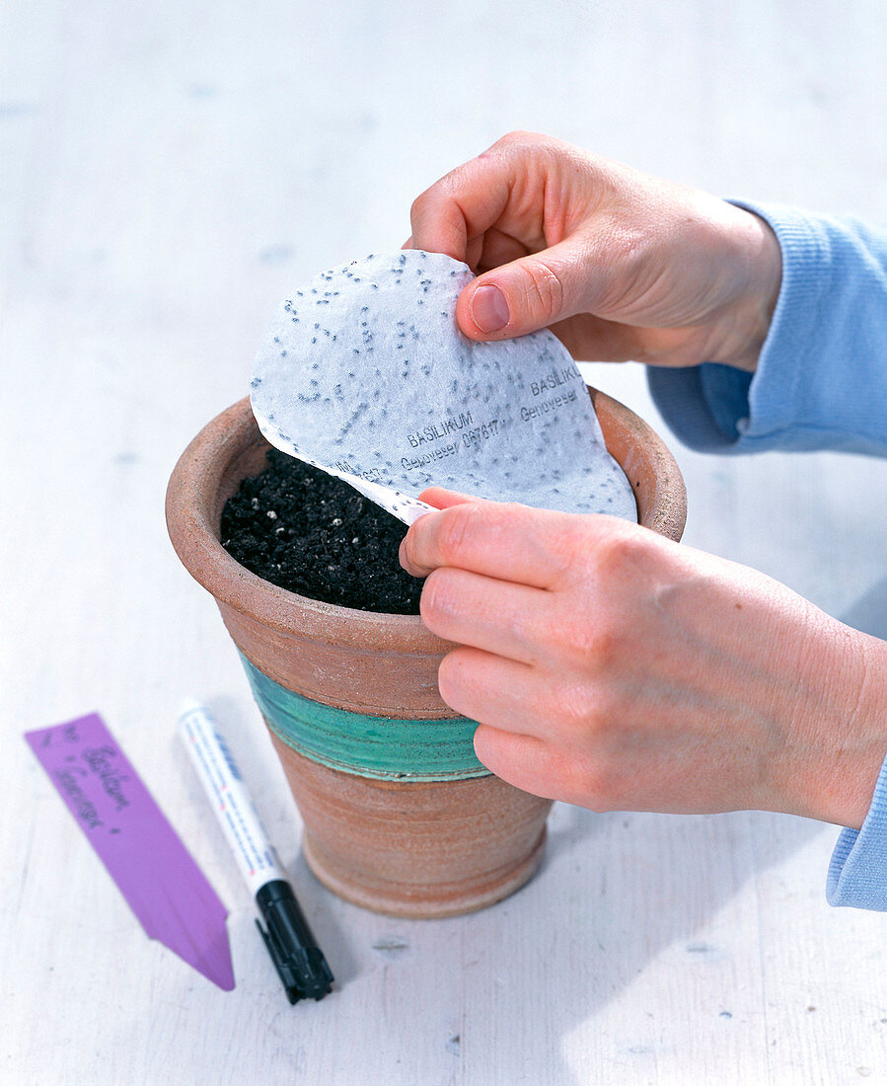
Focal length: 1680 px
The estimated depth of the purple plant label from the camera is 55.1 centimeters.
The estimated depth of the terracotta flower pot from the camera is 45.5 centimeters.
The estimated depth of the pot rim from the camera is 43.2 centimeters.
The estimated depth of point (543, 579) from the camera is 40.9 centimeters.
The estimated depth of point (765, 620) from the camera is 42.1 centimeters.
